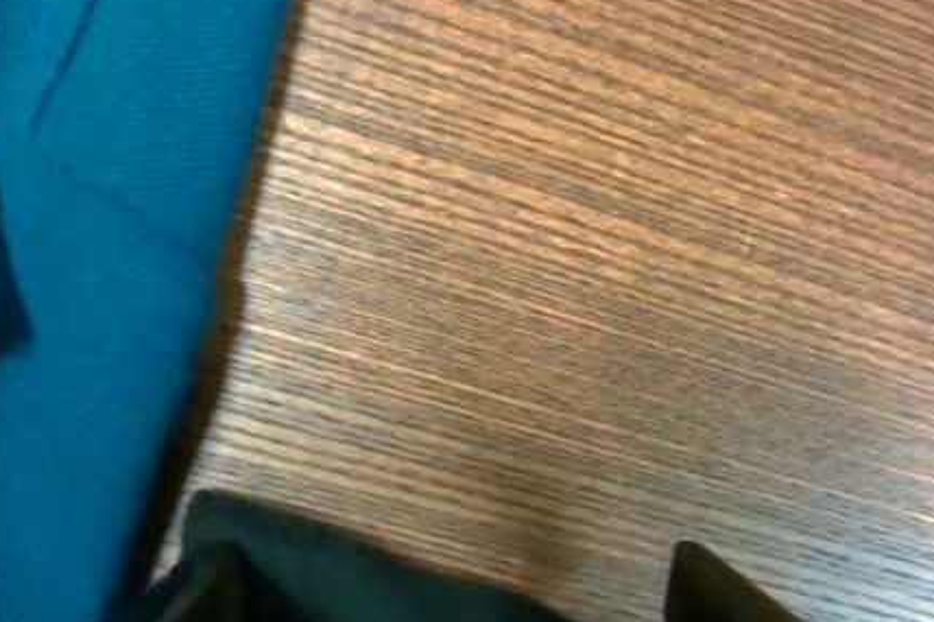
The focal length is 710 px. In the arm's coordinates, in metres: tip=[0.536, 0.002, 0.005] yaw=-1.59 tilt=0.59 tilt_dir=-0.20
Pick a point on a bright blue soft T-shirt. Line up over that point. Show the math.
Bright blue soft T-shirt: at (16, 75)
Where the gripper would land: (444, 557)
Error right in the image ≈ -0.062 m
Error up in the image ≈ 0.068 m
Image right, in the arm's axes = (cos(yaw), sin(yaw)) = (cos(-1.59), sin(-1.59)) = (-0.019, -1.000)
Image up, in the arm's axes = (-sin(yaw), cos(yaw)) = (1.000, -0.019)
Move = error right × image right + error up × image up = -0.062 × (-0.019, -1.000) + 0.068 × (1.000, -0.019) = (0.069, 0.061) m
Target = tip + move = (0.536, 0.002) + (0.069, 0.061) = (0.605, 0.063) m
Length of the move = √(0.069² + 0.061²) = 0.092 m
Lined up to begin with (within 0.02 m)? 0.092 ≥ 0.02, so no
